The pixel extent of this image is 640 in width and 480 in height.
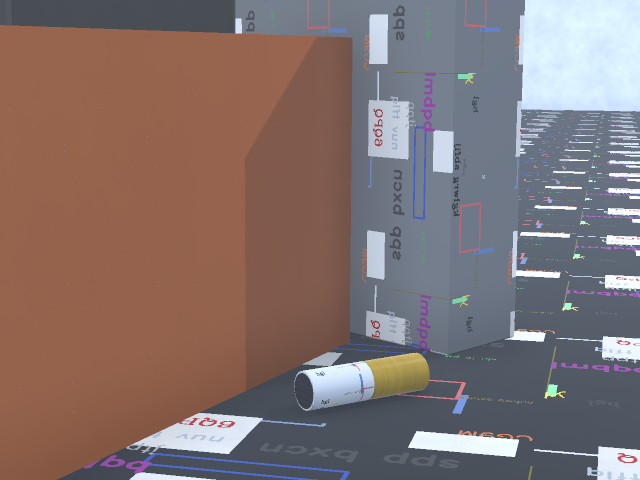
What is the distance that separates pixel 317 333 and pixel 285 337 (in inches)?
1.36

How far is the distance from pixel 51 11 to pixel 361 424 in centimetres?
60.2

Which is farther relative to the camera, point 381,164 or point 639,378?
point 381,164

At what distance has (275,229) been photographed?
0.568 m

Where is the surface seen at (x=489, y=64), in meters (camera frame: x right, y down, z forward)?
(0.091, -0.094, 0.618)

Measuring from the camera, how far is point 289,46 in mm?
566

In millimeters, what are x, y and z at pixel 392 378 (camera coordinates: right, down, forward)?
(34, 65, 539)

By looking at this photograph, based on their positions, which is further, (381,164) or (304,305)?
(381,164)

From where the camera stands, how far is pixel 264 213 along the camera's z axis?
558 millimetres

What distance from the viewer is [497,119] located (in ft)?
2.064

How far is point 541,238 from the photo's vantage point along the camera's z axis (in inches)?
40.39

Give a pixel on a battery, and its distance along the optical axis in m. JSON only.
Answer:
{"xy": [361, 381], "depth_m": 0.530}

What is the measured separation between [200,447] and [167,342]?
4.9 cm

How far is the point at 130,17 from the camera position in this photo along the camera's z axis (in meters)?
1.143

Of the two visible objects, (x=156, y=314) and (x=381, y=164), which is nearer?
(x=156, y=314)

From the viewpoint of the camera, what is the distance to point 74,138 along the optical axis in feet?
1.417

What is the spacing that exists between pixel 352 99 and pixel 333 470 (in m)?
0.263

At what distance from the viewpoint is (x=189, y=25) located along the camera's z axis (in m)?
1.304
